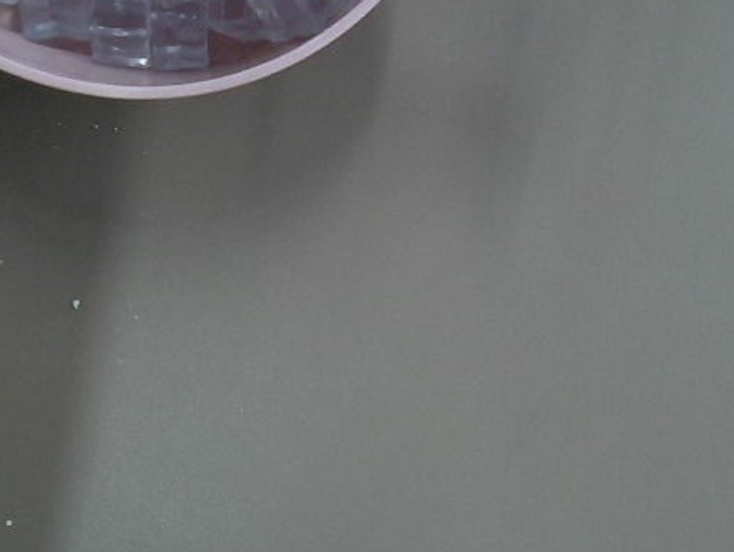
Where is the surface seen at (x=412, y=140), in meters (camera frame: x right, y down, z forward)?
(0.019, -0.058, 0.328)

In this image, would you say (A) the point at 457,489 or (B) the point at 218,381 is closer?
(B) the point at 218,381

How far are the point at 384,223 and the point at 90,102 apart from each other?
0.13 meters

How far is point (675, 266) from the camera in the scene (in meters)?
0.35

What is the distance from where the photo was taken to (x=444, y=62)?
12.84 inches

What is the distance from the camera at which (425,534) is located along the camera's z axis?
0.35 meters

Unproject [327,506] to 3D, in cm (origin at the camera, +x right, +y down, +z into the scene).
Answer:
(-1.7, 10.2, 34.2)

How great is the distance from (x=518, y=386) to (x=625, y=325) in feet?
0.18

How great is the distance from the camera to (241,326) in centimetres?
32.7

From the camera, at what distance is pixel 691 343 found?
0.36 metres

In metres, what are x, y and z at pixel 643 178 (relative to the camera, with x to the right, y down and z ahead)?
(0.121, -0.043, 0.345)

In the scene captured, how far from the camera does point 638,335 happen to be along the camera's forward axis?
35.3cm

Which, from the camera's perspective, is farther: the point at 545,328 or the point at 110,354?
the point at 545,328

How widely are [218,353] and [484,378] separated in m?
0.12

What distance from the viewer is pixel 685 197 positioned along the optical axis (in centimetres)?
34.9

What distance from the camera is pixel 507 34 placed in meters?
0.33

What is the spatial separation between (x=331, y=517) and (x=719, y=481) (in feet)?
0.59

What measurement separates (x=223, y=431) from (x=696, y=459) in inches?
8.49

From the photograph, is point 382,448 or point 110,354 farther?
point 382,448

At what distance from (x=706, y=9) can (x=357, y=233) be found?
0.18 metres

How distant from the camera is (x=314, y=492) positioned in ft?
1.12
